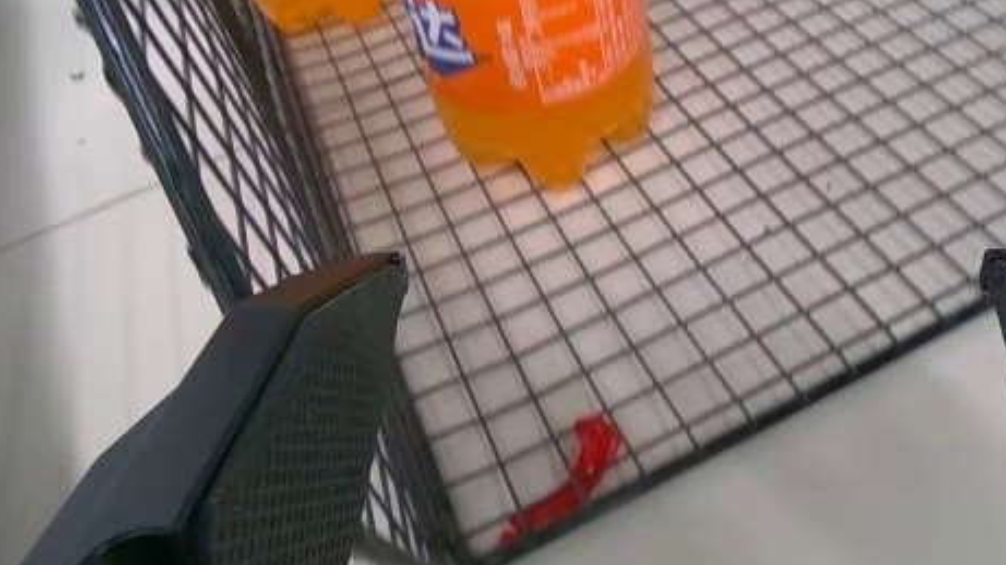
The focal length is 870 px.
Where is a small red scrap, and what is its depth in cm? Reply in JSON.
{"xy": [599, 446], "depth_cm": 18.6}
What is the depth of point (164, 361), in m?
0.219
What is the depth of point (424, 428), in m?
0.196
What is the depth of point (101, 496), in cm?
6.1
